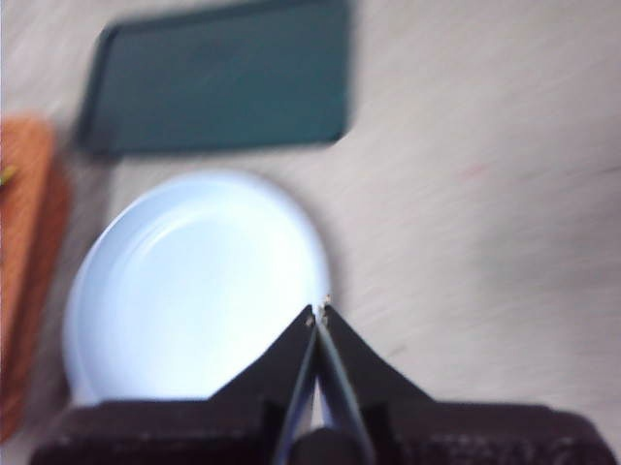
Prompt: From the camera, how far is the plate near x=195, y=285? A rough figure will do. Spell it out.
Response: thirty-five centimetres

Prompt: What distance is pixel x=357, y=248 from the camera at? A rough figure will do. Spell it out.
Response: thirty-two centimetres

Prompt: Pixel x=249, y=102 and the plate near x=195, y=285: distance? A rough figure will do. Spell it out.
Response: sixteen centimetres

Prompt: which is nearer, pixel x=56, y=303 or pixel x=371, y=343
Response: pixel x=371, y=343

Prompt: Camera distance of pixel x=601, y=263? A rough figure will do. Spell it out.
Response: twenty-seven centimetres

